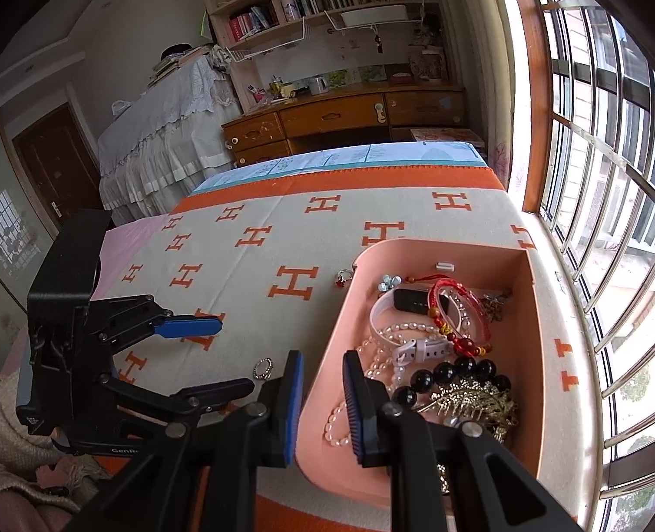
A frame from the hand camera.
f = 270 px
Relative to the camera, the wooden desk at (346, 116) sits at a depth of 1.04 m.
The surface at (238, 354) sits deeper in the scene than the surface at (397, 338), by 0.03 m.
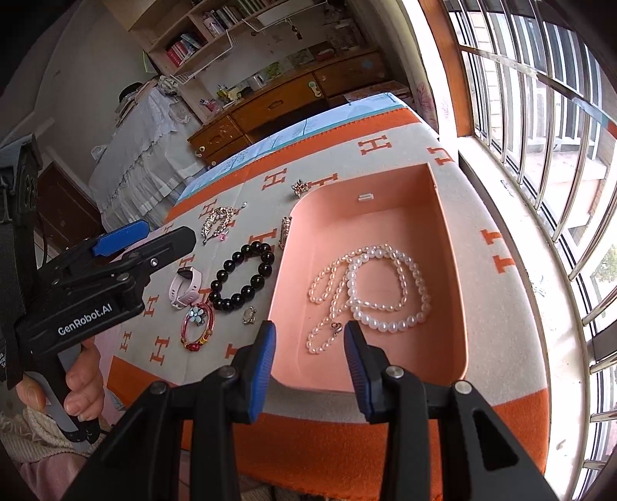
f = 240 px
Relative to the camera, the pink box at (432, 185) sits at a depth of 0.17 m.
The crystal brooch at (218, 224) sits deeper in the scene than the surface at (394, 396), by 0.32 m.
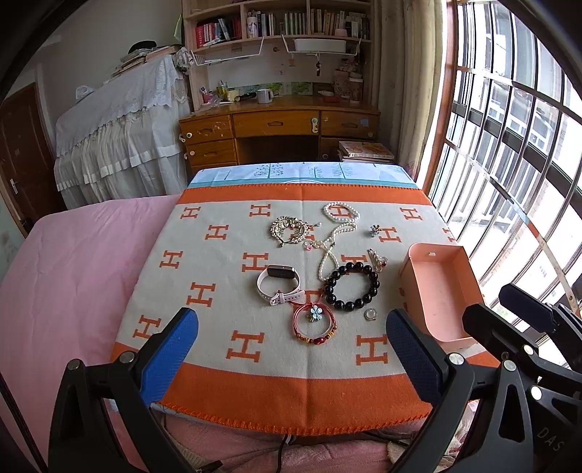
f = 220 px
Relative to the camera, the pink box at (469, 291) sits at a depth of 0.29 m.
